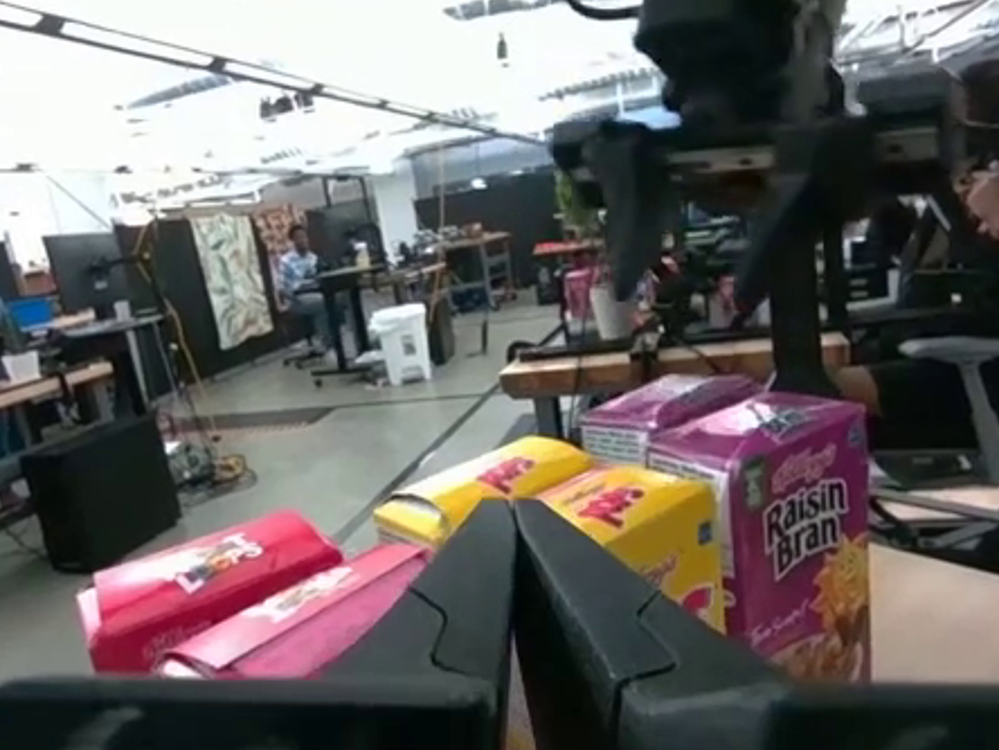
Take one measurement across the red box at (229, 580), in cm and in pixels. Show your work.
Real span ≈ 7.0 cm
Endpoints: (85, 636), (329, 543)
Apparent span = sqrt((329 - 85)^2 + (636 - 543)^2) = 261 px
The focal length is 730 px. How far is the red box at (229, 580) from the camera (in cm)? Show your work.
Distance = focal length * real span / apparent span = 730 * 7.0 / 261 = 19.6 cm
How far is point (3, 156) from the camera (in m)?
4.84
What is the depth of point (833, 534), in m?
0.27
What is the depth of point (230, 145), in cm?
558.6
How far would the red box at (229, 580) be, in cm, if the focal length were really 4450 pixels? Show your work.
Distance = focal length * real span / apparent span = 4450 * 7.0 / 261 = 119.3 cm
